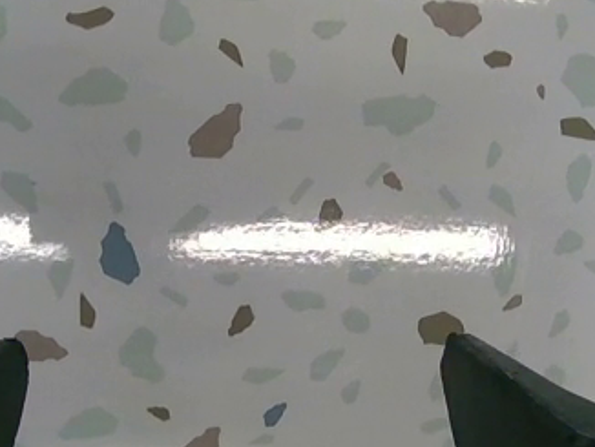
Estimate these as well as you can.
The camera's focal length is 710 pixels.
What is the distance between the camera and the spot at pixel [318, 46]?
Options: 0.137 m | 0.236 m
0.236 m
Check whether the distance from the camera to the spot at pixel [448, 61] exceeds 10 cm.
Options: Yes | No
Yes
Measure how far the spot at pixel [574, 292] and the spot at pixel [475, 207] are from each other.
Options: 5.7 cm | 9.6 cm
5.7 cm
